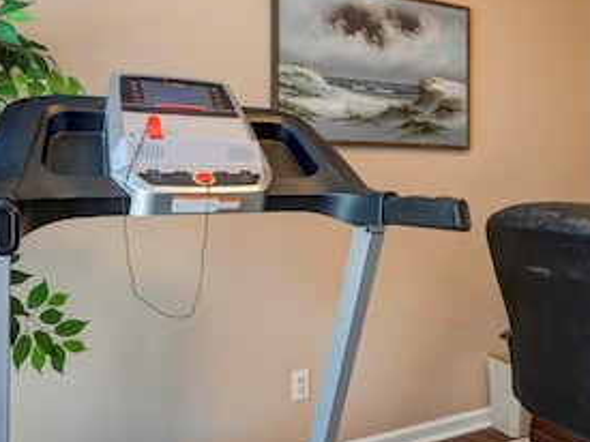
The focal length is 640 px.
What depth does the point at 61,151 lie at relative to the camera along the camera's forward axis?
143 centimetres

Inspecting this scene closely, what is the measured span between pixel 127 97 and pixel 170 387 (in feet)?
4.34

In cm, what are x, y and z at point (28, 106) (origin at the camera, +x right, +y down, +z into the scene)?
(-52, -24, 140)

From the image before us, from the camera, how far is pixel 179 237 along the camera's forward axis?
2340mm

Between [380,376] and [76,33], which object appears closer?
[76,33]

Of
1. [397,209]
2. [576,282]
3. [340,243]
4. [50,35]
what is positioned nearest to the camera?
[397,209]

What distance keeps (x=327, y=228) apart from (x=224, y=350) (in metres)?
0.59

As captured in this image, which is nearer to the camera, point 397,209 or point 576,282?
point 397,209

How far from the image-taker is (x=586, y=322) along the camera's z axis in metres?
1.72

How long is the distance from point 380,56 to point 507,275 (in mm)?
1137

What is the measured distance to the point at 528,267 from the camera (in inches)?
71.7

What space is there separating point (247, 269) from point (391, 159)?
75cm

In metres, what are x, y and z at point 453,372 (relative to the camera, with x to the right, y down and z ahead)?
(0.73, 0.69, 2.87)

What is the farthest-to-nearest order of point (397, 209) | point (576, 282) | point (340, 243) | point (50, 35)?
point (340, 243)
point (50, 35)
point (576, 282)
point (397, 209)

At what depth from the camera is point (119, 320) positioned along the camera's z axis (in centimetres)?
227

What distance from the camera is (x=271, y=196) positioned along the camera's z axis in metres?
1.40

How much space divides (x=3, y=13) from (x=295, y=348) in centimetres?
153

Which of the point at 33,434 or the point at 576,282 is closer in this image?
the point at 576,282

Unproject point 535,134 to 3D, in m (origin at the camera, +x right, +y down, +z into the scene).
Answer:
(1.19, -0.43, 3.01)

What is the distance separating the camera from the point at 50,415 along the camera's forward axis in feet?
7.25

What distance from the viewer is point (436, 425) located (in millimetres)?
2826

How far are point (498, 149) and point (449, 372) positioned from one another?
1.06 metres

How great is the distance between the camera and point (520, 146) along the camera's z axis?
2.97m
